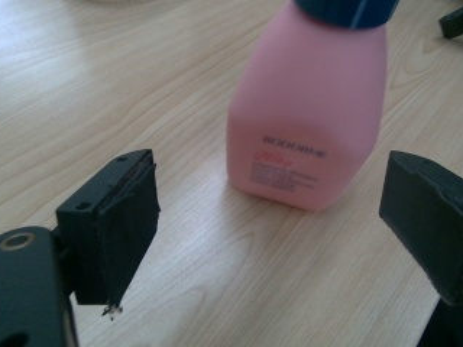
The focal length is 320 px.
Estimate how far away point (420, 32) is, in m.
0.315
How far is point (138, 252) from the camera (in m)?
0.091
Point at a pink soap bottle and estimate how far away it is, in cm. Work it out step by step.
Position in the image: (307, 104)
Endpoints: (235, 89), (380, 108)
Apparent size = √((380 − 235)² + (108 − 89)²) = 146 px
Physical size ≈ 6.1 cm
Depth = focal length × physical size ÷ apparent size = 320 × 6.1 ÷ 146 = 13.4 cm
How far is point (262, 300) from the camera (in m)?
0.163
